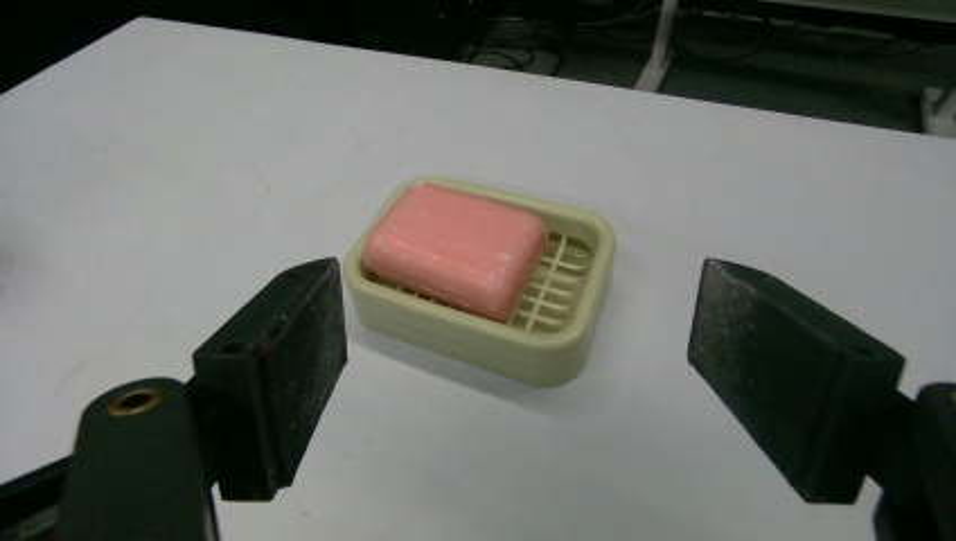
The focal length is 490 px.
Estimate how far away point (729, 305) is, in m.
0.09
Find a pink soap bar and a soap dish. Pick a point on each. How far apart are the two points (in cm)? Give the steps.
Pink soap bar: pixel (452, 246), depth ≈ 22.3 cm
Soap dish: pixel (533, 348), depth ≈ 20.4 cm
Difference in the image plane ≈ 5.5 cm
Depth difference = 22.3 - 20.4 = 1.9 cm
Distance = √(difference in the image plane² + depth difference²) = √(5.5² + 1.9²) = 5.8 cm
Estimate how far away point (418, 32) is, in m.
1.52
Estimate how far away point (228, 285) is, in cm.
28.0
